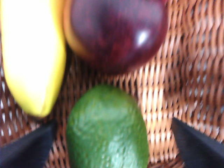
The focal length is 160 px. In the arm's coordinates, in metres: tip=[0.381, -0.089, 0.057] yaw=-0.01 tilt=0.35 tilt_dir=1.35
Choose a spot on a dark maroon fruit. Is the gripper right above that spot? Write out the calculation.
Dark maroon fruit: pixel (117, 33)
Where the gripper would land: (115, 122)
Gap right in the image ~ -0.003 m
Gap up in the image ~ 0.056 m
Image right, in the arm's axes = (cos(yaw), sin(yaw)) = (cos(-0.01), sin(-0.01)) = (1.000, -0.010)
Image up, in the arm's axes = (-sin(yaw), cos(yaw)) = (0.010, 1.000)
Move = gap right * image right + gap up * image up = -0.003 * (1.000, -0.010) + 0.056 * (0.010, 1.000) = (-0.002, 0.056) m
New position = tip + move = (0.381, -0.089) + (-0.002, 0.056) = (0.379, -0.033) m
Length of the move = sqrt((-0.002)**2 + 0.056**2) = 0.056 m
Lined up (within 0.02 m)? 0.056 >= 0.02, so no
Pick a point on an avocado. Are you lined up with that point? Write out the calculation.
Avocado: pixel (106, 129)
Where the gripper would land: (115, 122)
Gap right in the image ~ -0.008 m
Gap up in the image ~ 0.002 m
Image right, in the arm's axes = (cos(yaw), sin(yaw)) = (cos(-0.01), sin(-0.01)) = (1.000, -0.010)
Image up, in the arm's axes = (-sin(yaw), cos(yaw)) = (0.010, 1.000)
Move = gap right * image right + gap up * image up = -0.008 * (1.000, -0.010) + 0.002 * (0.010, 1.000) = (-0.008, 0.002) m
New position = tip + move = (0.381, -0.089) + (-0.008, 0.002) = (0.373, -0.087) m
Length of the move = sqrt((-0.008)**2 + 0.002**2) = 0.008 m
Lined up (within 0.02 m)? 0.008 < 0.02, so yes
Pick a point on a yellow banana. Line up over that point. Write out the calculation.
Yellow banana: pixel (33, 52)
Where the gripper would land: (115, 122)
Gap right in the image ~ -0.053 m
Gap up in the image ~ 0.049 m
Image right, in the arm's axes = (cos(yaw), sin(yaw)) = (cos(-0.01), sin(-0.01)) = (1.000, -0.010)
Image up, in the arm's axes = (-sin(yaw), cos(yaw)) = (0.010, 1.000)
Move = gap right * image right + gap up * image up = -0.053 * (1.000, -0.010) + 0.049 * (0.010, 1.000) = (-0.053, 0.050) m
New position = tip + move = (0.381, -0.089) + (-0.053, 0.050) = (0.328, -0.039) m
Length of the move = sqrt((-0.053)**2 + 0.050**2) = 0.073 m
Lined up before moving (within 0.02 m)? 0.073 >= 0.02, so no
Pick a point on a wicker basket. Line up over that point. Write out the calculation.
Wicker basket: pixel (182, 70)
Where the gripper would land: (115, 122)
Gap right in the image ~ 0.062 m
Gap up in the image ~ 0.042 m
Image right, in the arm's axes = (cos(yaw), sin(yaw)) = (cos(-0.01), sin(-0.01)) = (1.000, -0.010)
Image up, in the arm's axes = (-sin(yaw), cos(yaw)) = (0.010, 1.000)
Move = gap right * image right + gap up * image up = 0.062 * (1.000, -0.010) + 0.042 * (0.010, 1.000) = (0.062, 0.041) m
New position = tip + move = (0.381, -0.089) + (0.062, 0.041) = (0.443, -0.048) m
Length of the move = sqrt(0.062**2 + 0.041**2) = 0.074 m
Lined up before moving (within 0.02 m)? 0.074 >= 0.02, so no
